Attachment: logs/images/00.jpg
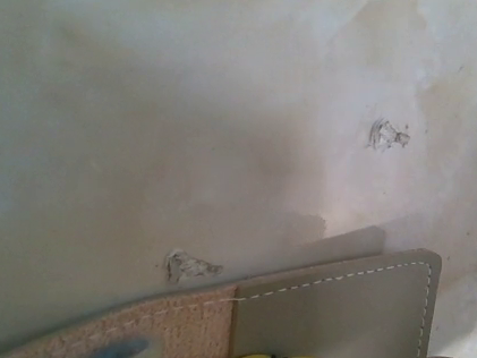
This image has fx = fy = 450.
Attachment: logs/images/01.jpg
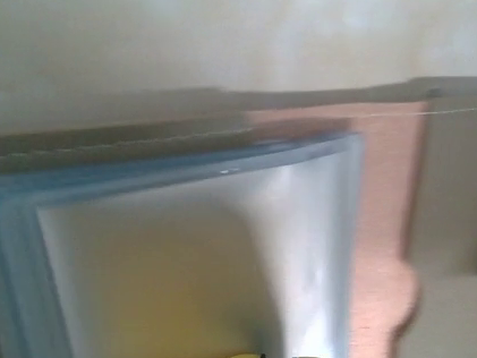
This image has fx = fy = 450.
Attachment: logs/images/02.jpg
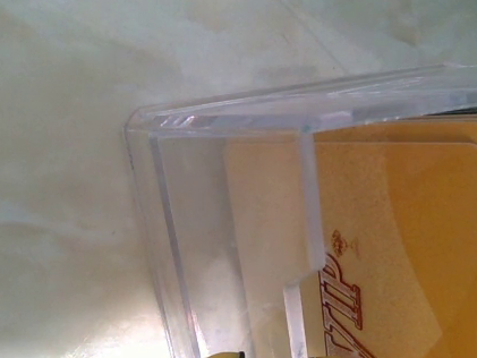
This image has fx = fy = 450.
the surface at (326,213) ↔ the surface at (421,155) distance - 2.3 centimetres
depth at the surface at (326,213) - 9.0 centimetres
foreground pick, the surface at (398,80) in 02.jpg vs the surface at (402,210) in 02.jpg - the surface at (402,210) in 02.jpg
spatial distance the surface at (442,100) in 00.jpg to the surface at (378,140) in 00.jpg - 2.4 centimetres
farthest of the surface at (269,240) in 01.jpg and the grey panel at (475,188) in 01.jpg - the grey panel at (475,188) in 01.jpg
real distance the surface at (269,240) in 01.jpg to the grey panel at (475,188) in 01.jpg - 6.8 centimetres
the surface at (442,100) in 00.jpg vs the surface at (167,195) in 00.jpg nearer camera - the surface at (167,195) in 00.jpg
